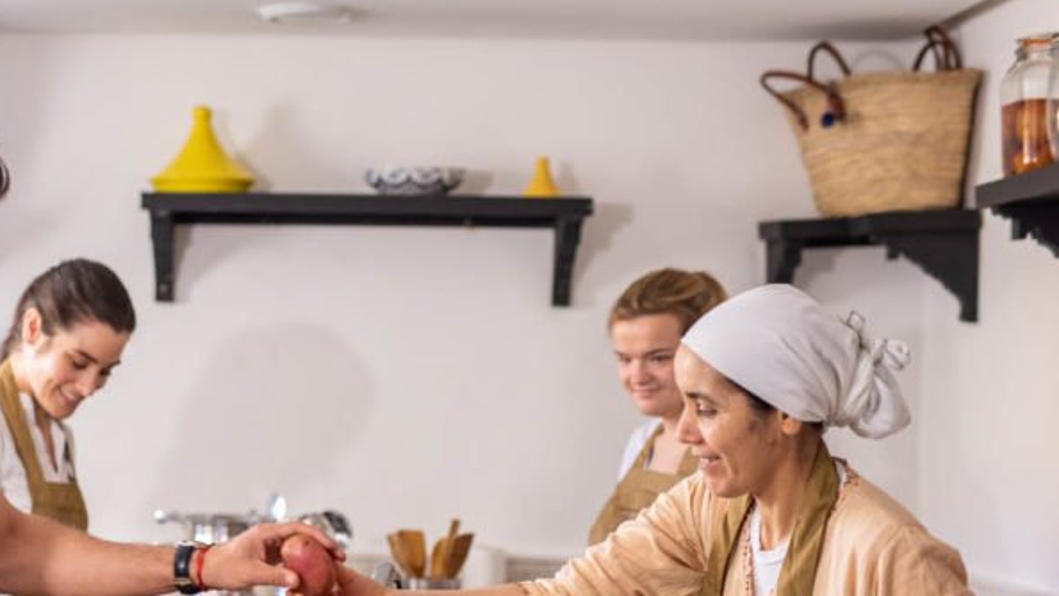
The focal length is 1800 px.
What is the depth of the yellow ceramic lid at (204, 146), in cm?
461.3
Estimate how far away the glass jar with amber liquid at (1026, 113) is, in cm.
329.7
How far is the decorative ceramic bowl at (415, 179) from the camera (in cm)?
457.0
